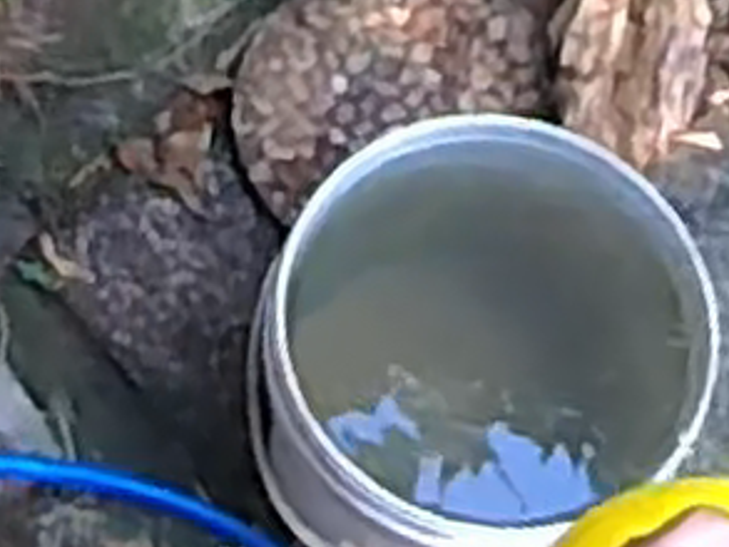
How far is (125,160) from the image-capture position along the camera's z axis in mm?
1619

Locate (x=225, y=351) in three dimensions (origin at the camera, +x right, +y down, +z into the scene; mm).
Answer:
(-122, 68, 1566)

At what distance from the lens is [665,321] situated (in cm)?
130.2

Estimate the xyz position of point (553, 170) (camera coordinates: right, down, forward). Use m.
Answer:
(0.132, -0.072, 1.298)

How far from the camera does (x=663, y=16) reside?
61.56 inches

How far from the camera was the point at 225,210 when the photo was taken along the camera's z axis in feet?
5.27

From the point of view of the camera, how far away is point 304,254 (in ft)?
4.11

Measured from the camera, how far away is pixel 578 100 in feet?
5.15

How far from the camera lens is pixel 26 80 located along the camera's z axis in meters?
1.63

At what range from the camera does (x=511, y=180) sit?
1308mm

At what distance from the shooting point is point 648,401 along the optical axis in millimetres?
1335

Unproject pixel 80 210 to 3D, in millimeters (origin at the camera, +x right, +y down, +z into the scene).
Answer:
(-253, -57, 1602)
